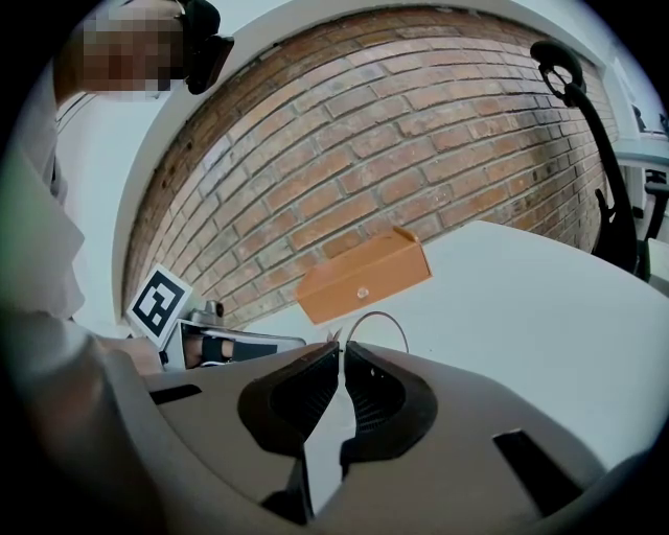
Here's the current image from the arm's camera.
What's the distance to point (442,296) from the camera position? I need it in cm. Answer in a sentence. Relative to the camera, point (442,296) sits at a depth of 20.3 cm.
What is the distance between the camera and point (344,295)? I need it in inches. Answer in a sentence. Point (344,295) has a depth from the camera of 10.9 in.
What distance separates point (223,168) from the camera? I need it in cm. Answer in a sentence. Point (223,168) sits 33.9 cm from the camera.
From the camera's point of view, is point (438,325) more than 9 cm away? yes
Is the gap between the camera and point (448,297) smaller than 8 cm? no
